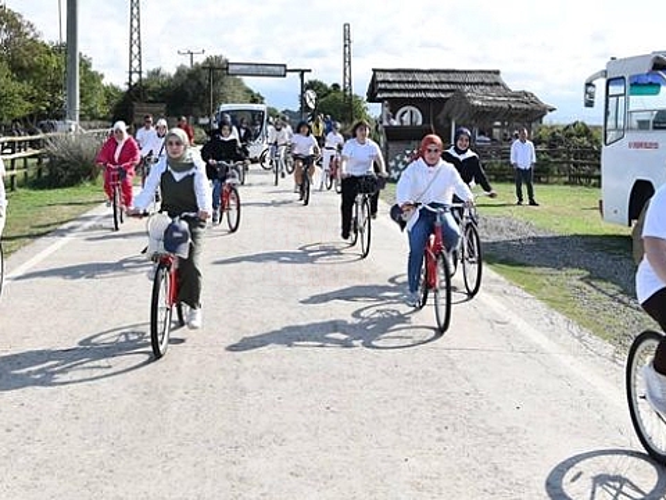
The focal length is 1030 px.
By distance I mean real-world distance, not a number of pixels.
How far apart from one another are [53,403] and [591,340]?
452cm

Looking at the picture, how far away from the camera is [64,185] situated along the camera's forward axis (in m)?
25.4

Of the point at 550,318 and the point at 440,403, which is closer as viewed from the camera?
the point at 440,403

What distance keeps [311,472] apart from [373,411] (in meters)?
1.17

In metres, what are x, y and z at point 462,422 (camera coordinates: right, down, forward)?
(0.76, 1.02, 6.10)

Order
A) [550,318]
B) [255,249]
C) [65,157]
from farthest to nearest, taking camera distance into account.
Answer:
[65,157], [255,249], [550,318]

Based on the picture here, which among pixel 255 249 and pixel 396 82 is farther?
pixel 396 82

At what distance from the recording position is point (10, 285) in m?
10.6

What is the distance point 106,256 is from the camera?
12936 mm

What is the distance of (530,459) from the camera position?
18.0 feet

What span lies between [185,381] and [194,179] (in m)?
2.06

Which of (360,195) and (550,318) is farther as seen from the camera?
(360,195)

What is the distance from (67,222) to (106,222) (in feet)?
2.16

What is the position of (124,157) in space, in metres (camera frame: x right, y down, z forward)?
(-3.27, -1.45, 16.12)

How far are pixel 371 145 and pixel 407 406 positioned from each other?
27.1 feet

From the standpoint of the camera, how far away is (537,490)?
502 centimetres

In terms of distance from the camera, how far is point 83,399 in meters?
6.43

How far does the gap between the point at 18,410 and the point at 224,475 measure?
1.71 meters

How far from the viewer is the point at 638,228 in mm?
5443

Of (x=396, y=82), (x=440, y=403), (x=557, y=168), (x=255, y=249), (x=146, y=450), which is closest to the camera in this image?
(x=146, y=450)

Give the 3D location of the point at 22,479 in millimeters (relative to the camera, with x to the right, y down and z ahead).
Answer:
(-1508, 1117, 4998)

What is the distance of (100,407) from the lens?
6254 mm

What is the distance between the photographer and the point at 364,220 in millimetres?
13439
